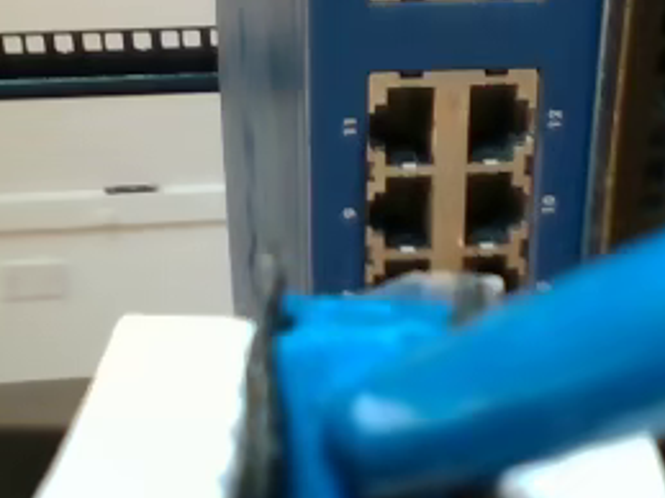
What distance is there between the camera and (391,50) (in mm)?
235

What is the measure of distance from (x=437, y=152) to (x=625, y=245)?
33 millimetres

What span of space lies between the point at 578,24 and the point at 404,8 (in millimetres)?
26

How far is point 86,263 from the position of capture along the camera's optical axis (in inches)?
103.54

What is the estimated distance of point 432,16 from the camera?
233mm

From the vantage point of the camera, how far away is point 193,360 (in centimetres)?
10.4

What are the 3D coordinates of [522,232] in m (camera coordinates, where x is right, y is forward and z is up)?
(0.030, 0.246, 0.003)

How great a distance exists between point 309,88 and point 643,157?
0.052m

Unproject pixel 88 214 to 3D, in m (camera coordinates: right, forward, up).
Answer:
(-0.397, 2.592, 0.055)

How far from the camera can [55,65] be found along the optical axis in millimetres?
840

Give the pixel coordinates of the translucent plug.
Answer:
(476,296)

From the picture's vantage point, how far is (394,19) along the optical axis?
0.766 ft

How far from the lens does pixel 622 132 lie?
9.39 inches

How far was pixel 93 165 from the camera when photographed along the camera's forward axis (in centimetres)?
256.3
